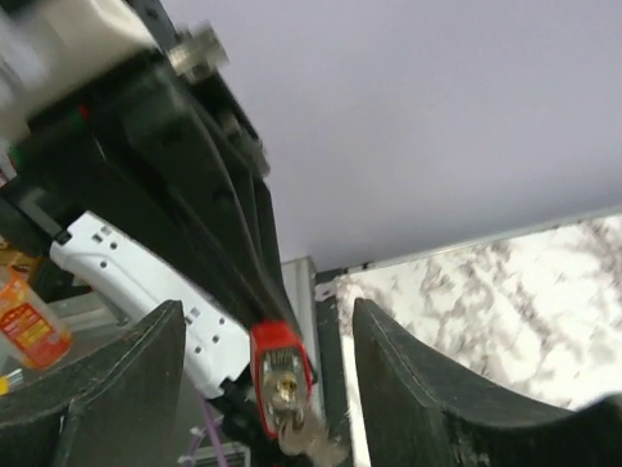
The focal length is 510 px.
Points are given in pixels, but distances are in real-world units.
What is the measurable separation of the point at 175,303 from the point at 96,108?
0.07 meters

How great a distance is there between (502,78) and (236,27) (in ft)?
1.04

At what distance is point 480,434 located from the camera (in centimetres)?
5.0

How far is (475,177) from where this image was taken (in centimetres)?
69.0

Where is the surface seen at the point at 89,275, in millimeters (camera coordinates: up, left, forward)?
(-35, 185, 411)

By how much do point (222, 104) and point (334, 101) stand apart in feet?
1.41

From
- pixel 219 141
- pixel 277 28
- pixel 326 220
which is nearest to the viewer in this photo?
pixel 219 141

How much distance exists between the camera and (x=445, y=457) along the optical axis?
2.39 inches

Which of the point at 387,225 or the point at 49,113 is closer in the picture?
the point at 49,113

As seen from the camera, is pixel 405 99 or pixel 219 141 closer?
pixel 219 141

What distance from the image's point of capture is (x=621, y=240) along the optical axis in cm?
63.9

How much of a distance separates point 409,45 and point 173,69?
1.559 ft

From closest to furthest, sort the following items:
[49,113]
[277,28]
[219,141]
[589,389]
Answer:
[49,113] → [219,141] → [589,389] → [277,28]

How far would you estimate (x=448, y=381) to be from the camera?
0.09 metres

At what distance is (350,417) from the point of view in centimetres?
55.2

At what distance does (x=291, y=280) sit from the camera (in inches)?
29.38

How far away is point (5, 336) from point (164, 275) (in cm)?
39.0

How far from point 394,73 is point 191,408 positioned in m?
0.47

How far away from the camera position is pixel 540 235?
2.237 ft

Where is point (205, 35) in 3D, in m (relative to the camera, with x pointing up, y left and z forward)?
(0.064, 0.034, 0.162)

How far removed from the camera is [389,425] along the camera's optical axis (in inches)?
3.75

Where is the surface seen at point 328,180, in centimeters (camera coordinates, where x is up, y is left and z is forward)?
(7.1, -2.3, 68.4)

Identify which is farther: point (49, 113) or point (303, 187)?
point (303, 187)
